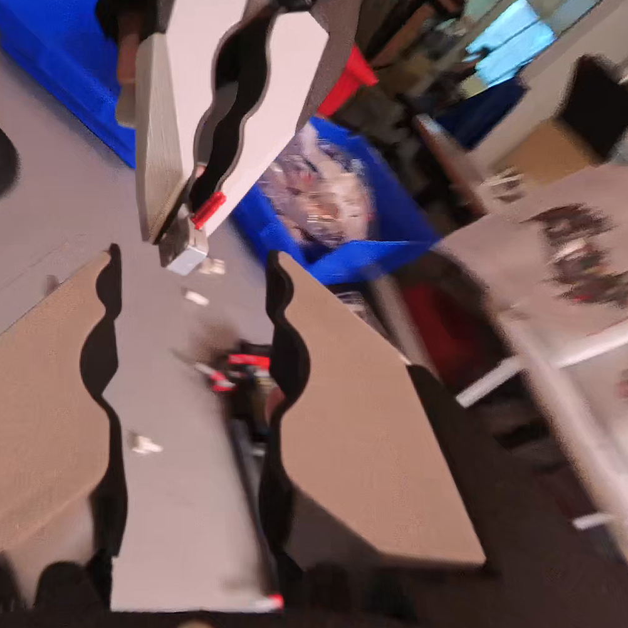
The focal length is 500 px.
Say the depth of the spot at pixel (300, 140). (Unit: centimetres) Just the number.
64.6
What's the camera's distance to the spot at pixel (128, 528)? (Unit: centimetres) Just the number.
28.2
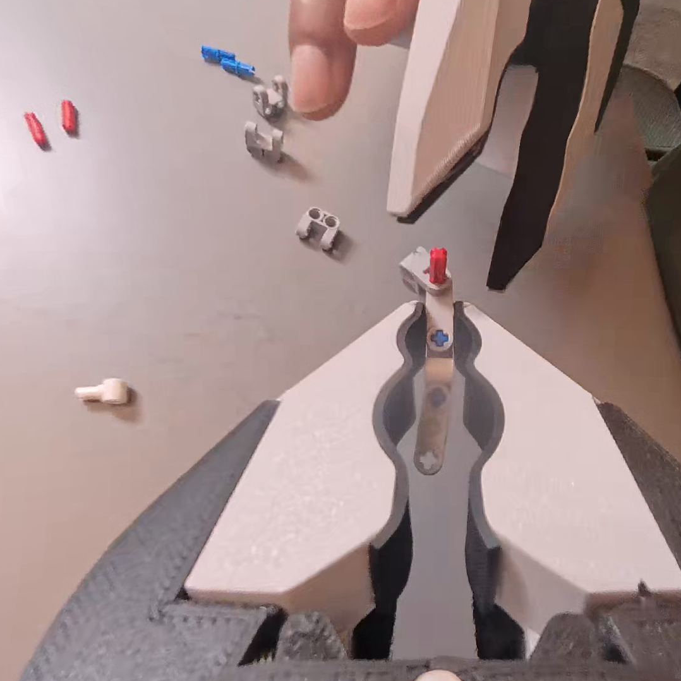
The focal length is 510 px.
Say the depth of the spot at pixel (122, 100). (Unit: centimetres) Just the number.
26.5
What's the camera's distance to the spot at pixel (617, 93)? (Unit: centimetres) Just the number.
31.3
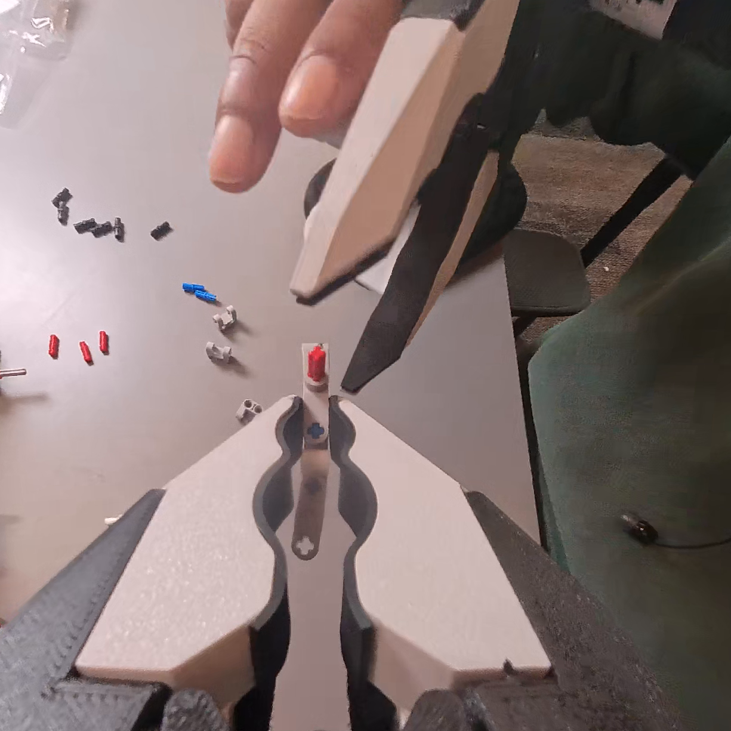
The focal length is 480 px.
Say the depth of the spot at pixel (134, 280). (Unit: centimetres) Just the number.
35.9
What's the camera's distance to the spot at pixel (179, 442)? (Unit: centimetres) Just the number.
31.4
